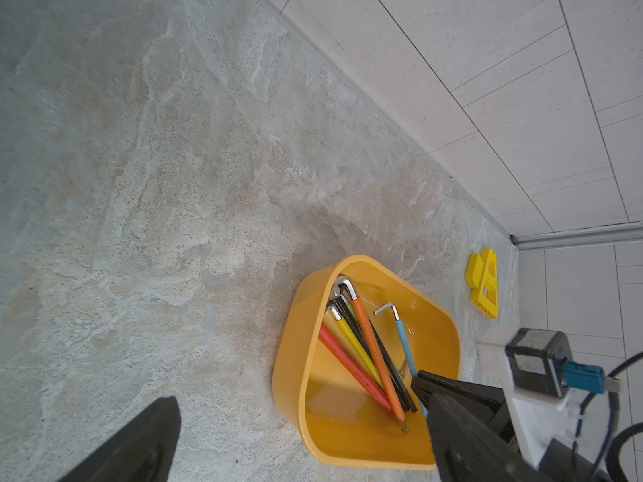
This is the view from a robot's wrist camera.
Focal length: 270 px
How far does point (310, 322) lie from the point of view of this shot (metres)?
0.218 metres
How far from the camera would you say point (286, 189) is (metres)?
0.287 metres
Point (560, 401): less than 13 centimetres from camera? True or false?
false
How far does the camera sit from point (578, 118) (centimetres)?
42.2 centimetres
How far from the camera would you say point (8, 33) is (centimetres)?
16.1 centimetres
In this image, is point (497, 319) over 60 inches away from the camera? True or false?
false
